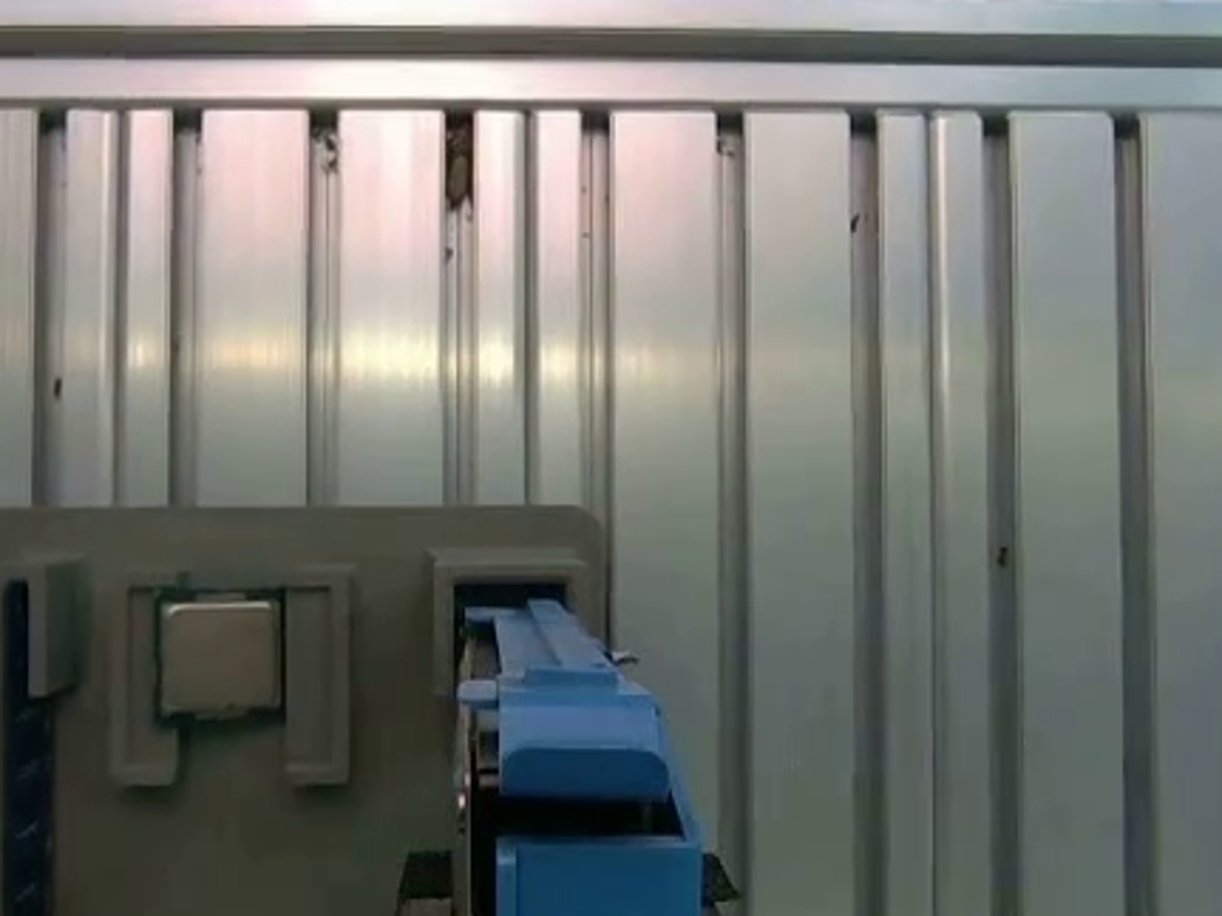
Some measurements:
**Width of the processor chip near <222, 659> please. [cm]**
Just about 3 cm.

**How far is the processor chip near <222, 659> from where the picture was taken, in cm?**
Maybe 31 cm.

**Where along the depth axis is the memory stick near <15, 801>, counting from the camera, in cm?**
I'd say 29 cm.

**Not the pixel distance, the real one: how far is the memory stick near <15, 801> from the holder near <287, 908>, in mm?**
About 79 mm apart.

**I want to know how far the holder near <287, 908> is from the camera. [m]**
The holder near <287, 908> sits about 0.31 m away.

